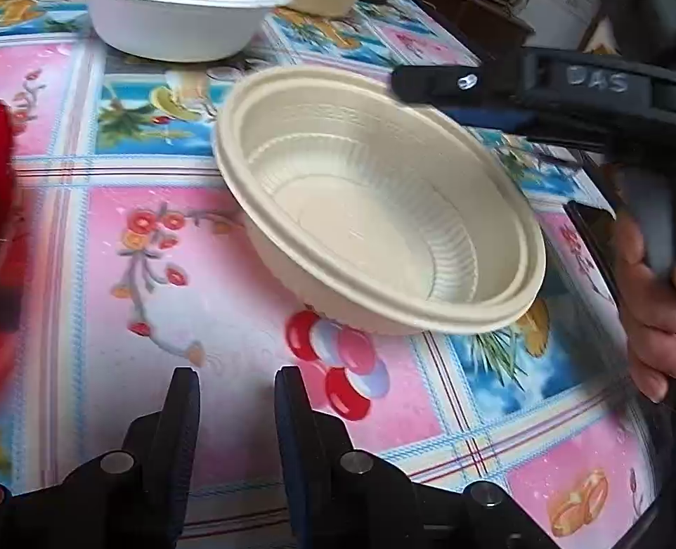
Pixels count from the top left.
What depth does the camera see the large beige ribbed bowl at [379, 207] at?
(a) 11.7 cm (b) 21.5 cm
(b)
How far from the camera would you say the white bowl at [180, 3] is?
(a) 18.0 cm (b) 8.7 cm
(a)
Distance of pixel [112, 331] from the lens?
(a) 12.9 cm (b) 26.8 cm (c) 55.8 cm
(a)
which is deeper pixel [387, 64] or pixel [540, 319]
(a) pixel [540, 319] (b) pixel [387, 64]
(b)
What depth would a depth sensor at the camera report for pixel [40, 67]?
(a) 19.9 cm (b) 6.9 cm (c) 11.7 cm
(a)
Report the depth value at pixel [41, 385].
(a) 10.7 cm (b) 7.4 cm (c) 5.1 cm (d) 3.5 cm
(a)
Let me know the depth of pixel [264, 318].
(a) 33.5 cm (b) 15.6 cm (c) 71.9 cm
(b)
